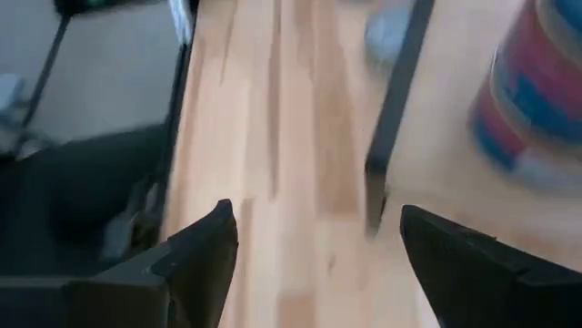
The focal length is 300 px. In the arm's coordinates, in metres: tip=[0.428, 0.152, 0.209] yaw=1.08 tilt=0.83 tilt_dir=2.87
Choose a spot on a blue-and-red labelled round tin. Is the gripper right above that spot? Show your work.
Blue-and-red labelled round tin: at (542, 76)
Spot straight below the gripper: (354, 272)
Gap right in the image ≈ 0.088 m
Gap up in the image ≈ 0.049 m
Image right, in the arm's axes = (cos(yaw), sin(yaw)) = (cos(1.08), sin(1.08)) = (0.471, 0.882)
Image up, in the arm's axes = (-sin(yaw), cos(yaw)) = (-0.882, 0.471)
Move = gap right · image right + gap up · image up = 0.088 · (0.471, 0.882) + 0.049 · (-0.882, 0.471) = (-0.002, 0.101) m
Goal = tip + move = (0.428, 0.152) + (-0.002, 0.101) = (0.426, 0.253) m
Length of the move = √((-0.002)² + 0.101²) = 0.101 m
Lined up (within 0.02 m)? 0.101 ≥ 0.02, so no
